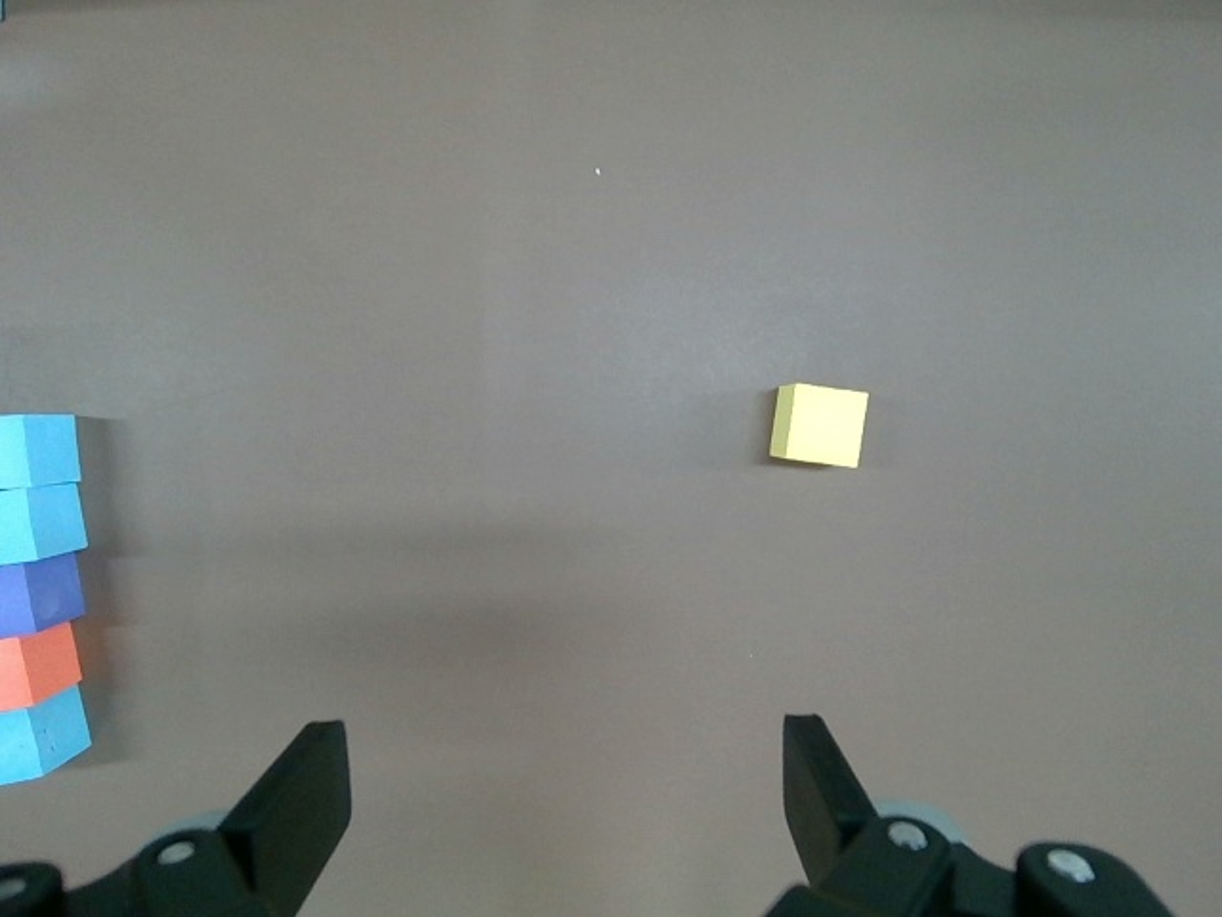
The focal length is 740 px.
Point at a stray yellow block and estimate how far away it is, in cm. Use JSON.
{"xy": [821, 421], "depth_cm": 59.6}
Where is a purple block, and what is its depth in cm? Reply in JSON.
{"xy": [41, 591], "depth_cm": 60.6}
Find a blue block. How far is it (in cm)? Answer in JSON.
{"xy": [41, 457], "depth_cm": 59.9}
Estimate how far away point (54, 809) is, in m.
0.67
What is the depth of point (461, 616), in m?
0.66
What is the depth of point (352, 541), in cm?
65.7
